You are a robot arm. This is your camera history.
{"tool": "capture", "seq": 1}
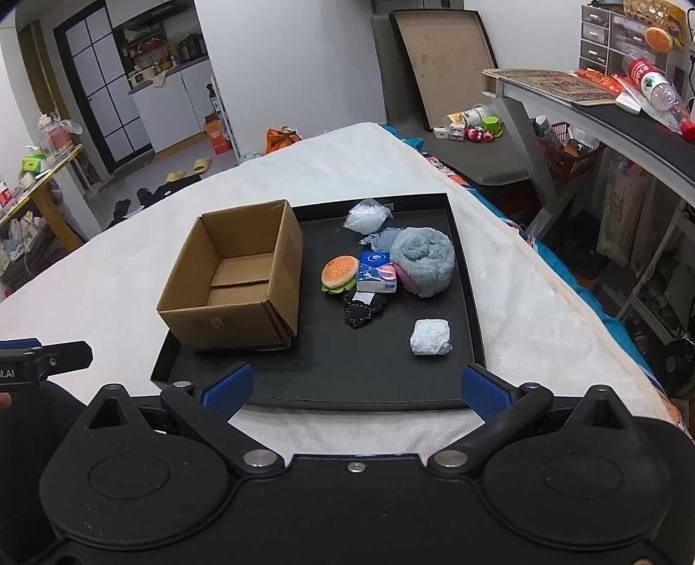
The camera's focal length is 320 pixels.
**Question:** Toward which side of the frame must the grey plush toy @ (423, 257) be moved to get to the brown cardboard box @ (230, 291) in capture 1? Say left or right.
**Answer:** left

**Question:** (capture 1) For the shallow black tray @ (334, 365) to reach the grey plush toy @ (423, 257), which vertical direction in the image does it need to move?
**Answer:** up

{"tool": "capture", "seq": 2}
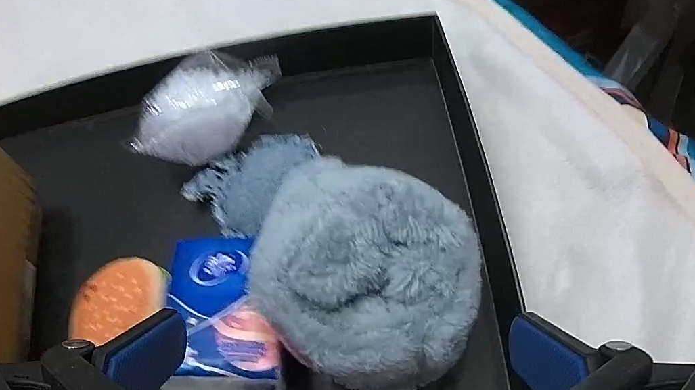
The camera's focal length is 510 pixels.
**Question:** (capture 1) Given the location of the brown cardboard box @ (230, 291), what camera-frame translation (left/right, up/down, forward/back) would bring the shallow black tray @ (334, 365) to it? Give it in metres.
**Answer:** left by 0.157 m, up by 0.082 m, forward by 0.088 m

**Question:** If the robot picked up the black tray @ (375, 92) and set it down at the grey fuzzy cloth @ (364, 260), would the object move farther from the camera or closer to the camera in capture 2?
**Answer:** closer

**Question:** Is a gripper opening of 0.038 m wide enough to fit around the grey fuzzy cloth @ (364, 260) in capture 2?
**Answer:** no

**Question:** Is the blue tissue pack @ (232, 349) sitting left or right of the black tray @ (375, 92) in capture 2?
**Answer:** left

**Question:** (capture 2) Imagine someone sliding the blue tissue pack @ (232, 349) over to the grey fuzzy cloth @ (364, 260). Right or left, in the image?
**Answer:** right

